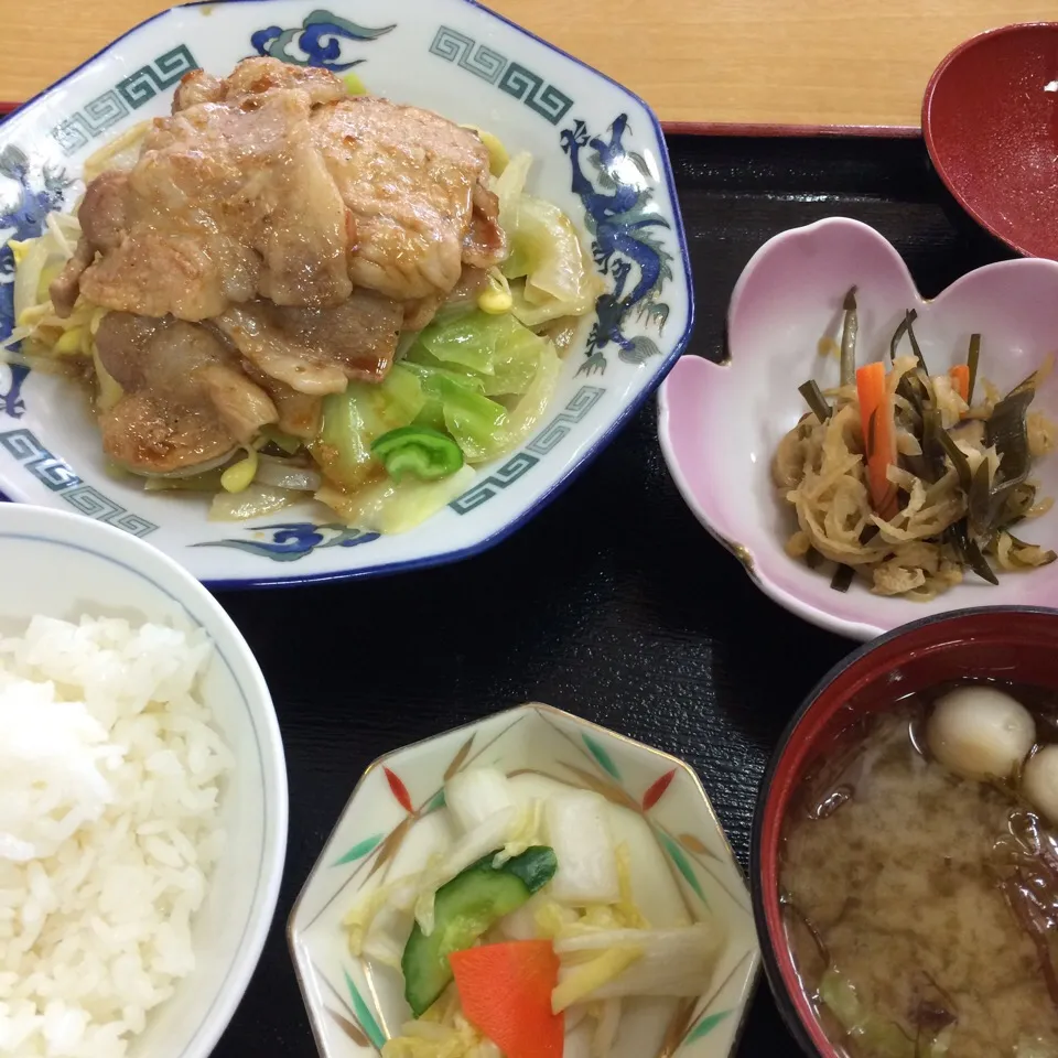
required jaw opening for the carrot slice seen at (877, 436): 0.3 inches
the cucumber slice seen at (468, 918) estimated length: 1.8 inches
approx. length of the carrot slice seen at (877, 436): 1.7 inches
